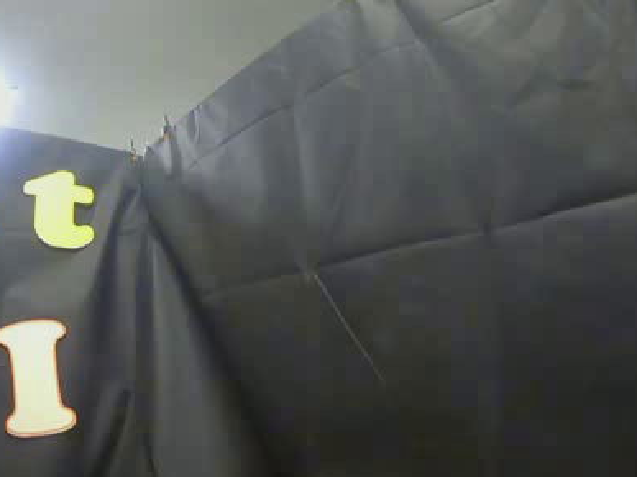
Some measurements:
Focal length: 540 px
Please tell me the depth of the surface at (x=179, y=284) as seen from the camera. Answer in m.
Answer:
1.245 meters
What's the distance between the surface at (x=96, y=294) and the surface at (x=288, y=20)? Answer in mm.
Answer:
1460 millimeters
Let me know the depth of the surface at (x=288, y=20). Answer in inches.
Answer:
78.5 inches
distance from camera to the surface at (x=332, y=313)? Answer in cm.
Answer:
81.1 centimeters
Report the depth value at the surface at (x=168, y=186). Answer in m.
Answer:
1.390 meters
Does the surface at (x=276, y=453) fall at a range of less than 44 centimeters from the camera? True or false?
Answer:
false
